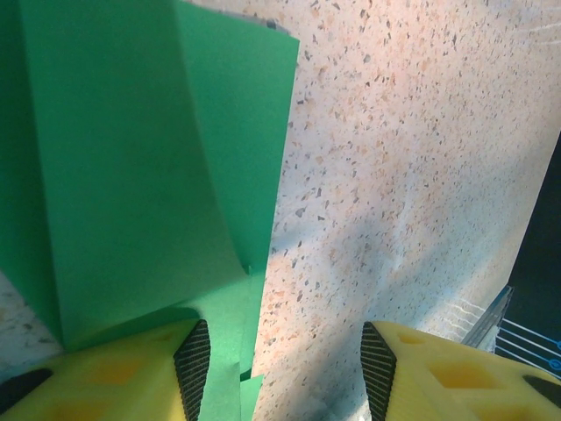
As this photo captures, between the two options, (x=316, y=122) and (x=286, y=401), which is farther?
(x=286, y=401)

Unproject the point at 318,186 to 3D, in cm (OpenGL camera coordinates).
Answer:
(1.3, 0.8, -11.4)

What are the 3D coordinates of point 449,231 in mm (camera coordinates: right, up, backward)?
(114, -15, -230)

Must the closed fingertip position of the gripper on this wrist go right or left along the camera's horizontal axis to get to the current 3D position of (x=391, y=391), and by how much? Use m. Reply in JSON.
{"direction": "right", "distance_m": 0.022}

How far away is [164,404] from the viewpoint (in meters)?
0.064

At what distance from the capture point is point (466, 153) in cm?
20.8

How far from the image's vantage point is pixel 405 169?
6.11 inches

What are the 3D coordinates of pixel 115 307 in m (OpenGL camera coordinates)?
(-0.036, -0.021, -0.073)

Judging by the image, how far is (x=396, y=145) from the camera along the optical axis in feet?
0.468

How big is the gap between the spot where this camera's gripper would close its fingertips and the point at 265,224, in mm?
31

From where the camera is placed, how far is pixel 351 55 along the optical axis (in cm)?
10.5

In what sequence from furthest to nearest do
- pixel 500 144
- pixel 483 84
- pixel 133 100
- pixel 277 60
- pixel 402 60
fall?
pixel 500 144
pixel 483 84
pixel 402 60
pixel 277 60
pixel 133 100

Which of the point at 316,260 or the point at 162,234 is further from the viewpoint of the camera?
the point at 316,260

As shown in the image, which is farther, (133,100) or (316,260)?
(316,260)

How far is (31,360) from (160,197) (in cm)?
4.0

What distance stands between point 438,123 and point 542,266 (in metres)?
0.498

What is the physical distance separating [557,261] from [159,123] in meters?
0.627

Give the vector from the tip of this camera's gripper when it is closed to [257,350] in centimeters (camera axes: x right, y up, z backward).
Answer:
(-0.9, -1.4, -2.4)

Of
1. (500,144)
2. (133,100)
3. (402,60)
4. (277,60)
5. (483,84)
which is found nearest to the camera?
(133,100)

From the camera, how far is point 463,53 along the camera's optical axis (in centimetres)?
16.1

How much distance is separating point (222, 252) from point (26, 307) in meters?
0.043

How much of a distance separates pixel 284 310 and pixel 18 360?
0.253ft

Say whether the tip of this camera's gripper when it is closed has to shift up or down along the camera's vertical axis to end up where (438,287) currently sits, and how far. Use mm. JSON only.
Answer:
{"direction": "down", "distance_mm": 23}

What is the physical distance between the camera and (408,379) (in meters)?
0.062

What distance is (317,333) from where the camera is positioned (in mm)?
144

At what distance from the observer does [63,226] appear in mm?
62

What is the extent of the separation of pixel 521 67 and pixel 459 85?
0.109 metres
